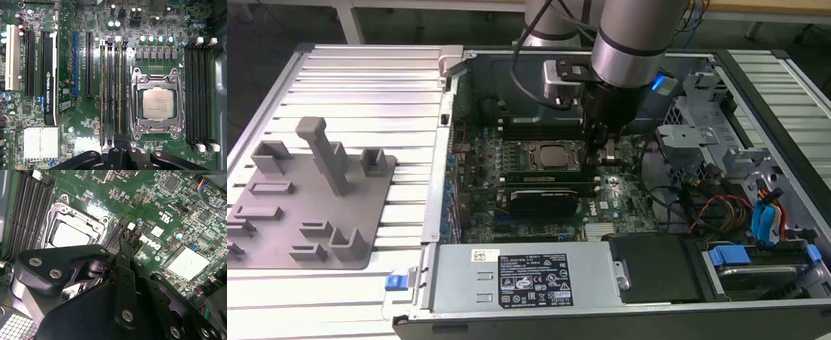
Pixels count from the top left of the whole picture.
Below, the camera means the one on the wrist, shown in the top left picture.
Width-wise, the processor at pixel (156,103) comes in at 1.7 in.
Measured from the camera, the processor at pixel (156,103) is 7.7 in away.
